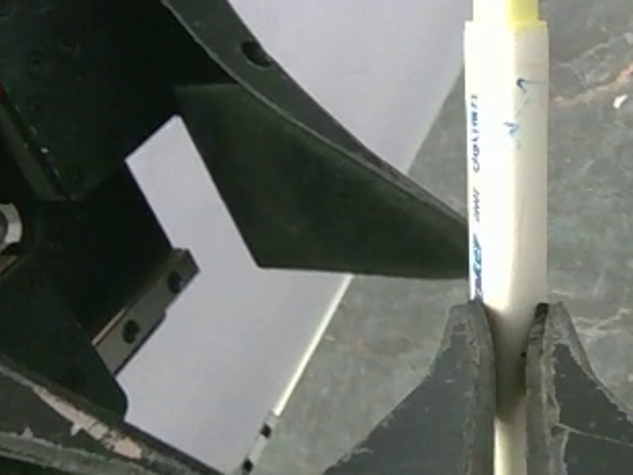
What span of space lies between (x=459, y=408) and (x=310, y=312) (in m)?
0.666

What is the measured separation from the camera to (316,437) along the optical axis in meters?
0.631

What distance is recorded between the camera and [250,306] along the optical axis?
0.737 meters

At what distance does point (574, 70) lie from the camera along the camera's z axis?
1.869ft

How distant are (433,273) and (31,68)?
0.343 ft

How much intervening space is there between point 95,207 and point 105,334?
32 millimetres

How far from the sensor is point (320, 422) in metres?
0.635

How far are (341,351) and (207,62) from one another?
44.6cm

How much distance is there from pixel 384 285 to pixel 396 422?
21.74 inches

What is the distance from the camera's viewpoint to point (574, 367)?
10.8 cm

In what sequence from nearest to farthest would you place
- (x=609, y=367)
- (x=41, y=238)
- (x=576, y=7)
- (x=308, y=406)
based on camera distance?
(x=41, y=238) < (x=609, y=367) < (x=576, y=7) < (x=308, y=406)

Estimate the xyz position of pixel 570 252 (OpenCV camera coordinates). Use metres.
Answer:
(0.147, 0.009, 0.500)

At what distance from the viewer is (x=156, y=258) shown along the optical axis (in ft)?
0.842

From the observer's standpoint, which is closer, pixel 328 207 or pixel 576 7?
pixel 328 207

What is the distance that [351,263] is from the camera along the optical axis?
0.245 meters

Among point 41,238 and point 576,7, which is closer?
point 41,238

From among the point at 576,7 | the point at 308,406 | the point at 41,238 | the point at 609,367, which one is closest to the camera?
the point at 41,238

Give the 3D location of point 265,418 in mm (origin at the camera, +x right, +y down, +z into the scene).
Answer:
(-38, 150, 763)

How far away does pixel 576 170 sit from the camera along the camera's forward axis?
0.525 m

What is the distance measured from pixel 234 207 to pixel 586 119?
348 mm

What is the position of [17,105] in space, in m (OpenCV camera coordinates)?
(-0.062, -0.029, 0.209)

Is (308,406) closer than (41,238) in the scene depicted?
No

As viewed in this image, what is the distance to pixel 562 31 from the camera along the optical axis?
59.9 centimetres
